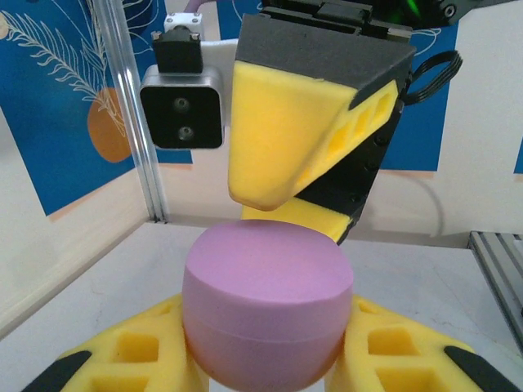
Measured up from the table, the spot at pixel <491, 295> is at 0.000 m.
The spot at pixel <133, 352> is 0.306 m above the table.
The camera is 0.364 m above the table.
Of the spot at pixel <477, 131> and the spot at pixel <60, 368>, the spot at pixel <477, 131> is lower.
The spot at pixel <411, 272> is 0.000 m above the table.
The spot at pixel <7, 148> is 0.259 m above the table.
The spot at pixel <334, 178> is 0.300 m above the table.
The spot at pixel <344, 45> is 0.363 m above the table.
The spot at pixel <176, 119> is 0.334 m above the table.
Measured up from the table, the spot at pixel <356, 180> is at 0.300 m.
